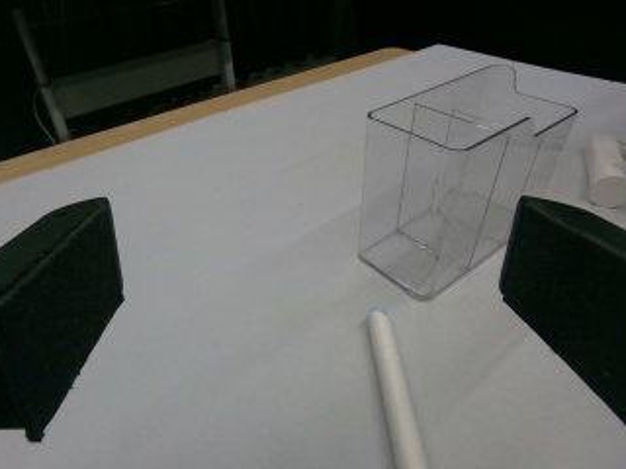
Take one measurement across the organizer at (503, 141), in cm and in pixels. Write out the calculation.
Real size ~ 16.2 cm
Edges: (376, 268), (513, 70)
Size in pixels = sqrt((513 - 376)**2 + (268 - 70)**2) = 241 px
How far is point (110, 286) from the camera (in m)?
0.09
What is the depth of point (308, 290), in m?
0.27
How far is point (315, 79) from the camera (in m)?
0.64
